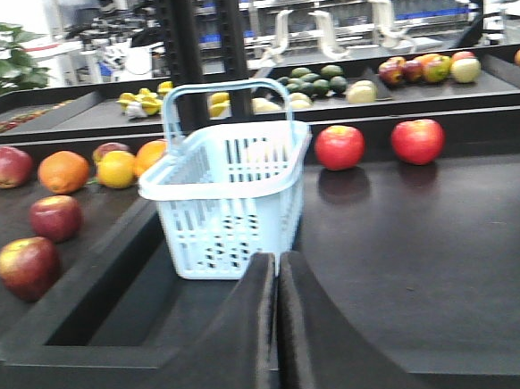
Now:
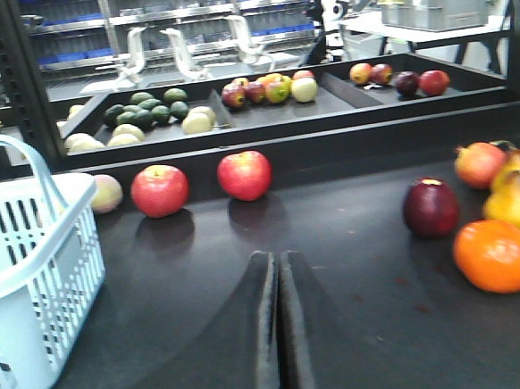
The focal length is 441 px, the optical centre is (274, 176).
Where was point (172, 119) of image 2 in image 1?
[330, 92]
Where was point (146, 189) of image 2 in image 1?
[329, 144]
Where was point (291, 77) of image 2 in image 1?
[451, 57]
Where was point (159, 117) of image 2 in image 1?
[319, 90]
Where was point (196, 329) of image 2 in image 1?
[389, 254]
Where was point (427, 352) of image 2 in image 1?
out of view
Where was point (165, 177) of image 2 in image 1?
[346, 135]
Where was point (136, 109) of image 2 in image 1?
[299, 81]
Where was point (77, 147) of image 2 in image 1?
[260, 109]
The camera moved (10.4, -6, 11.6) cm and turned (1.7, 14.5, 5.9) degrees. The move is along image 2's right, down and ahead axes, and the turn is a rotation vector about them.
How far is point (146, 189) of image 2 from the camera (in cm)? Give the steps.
In image 1: (329, 144)
Lens distortion: small
Without the rotation = (329, 144) rotated by (-1.7, -14.5, -5.9) degrees = (214, 157)
Shift in x = 214 − 146 = 68 px
Pixels from centre = 214 − 274 = -60 px
Depth = (focal length × move right − pixels from centre × move ahead) ÷ shift = (441 × 10.4 − (-60) × 11.6) ÷ 68 = (4586.4 − (-696)) ÷ 68 = 5282.4 ÷ 68 = 77.7 cm
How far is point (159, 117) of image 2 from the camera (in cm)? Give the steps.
In image 1: (319, 90)
Lens distortion: small
Without the rotation = (319, 90) rotated by (-1.7, -14.5, -5.9) degrees = (198, 104)
Shift in x = 198 − 159 = 39 px
Pixels from centre = 198 − 274 = -76 px
Depth = (focal length × move right − pixels from centre × move ahead) ÷ shift = (441 × 10.4 − (-76) × 11.6) ÷ 39 = (4586.4 − (-881.6)) ÷ 39 = 5468 ÷ 39 = 140.2 cm
